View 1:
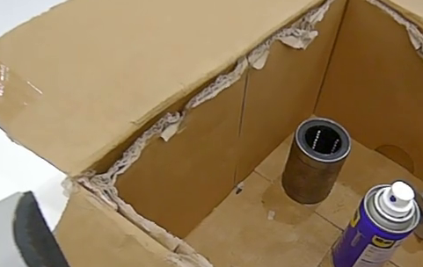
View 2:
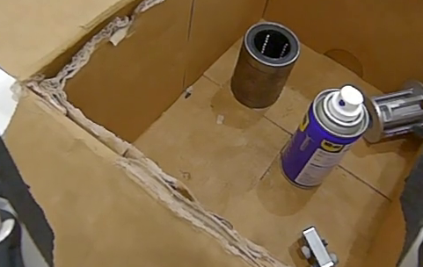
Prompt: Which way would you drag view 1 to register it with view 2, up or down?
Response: up

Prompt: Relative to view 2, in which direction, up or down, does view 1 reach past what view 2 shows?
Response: up

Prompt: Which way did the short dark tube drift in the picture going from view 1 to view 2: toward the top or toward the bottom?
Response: toward the top

